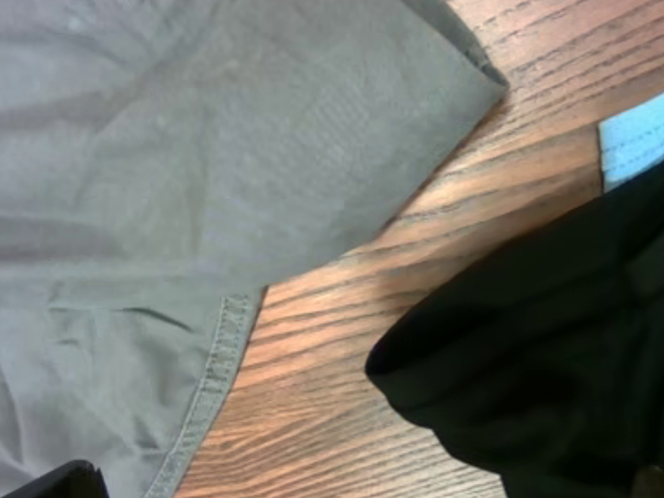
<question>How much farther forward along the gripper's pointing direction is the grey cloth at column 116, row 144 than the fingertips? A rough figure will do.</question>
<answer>Approx. 6 inches.</answer>
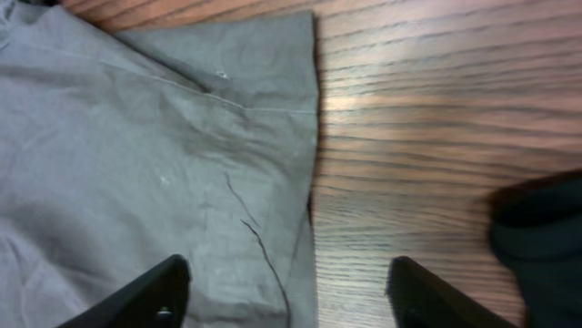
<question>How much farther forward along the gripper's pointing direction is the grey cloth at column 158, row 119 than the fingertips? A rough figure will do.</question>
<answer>Approx. 5 inches.</answer>
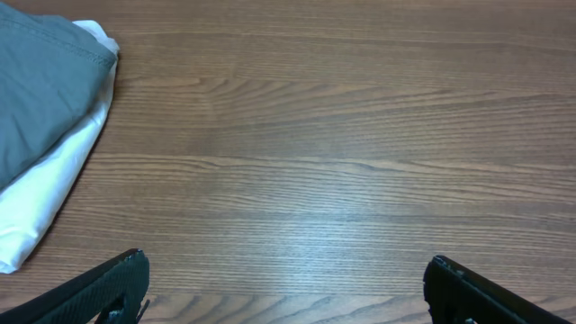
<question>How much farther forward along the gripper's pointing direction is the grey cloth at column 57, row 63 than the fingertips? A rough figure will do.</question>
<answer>Approx. 10 inches.</answer>
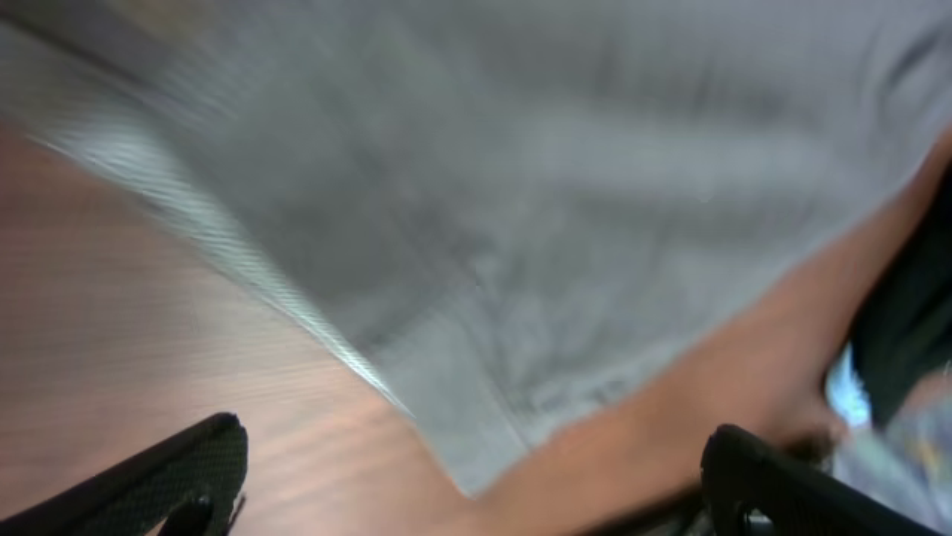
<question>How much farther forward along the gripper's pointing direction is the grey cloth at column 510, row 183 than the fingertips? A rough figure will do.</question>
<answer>Approx. 4 inches.</answer>
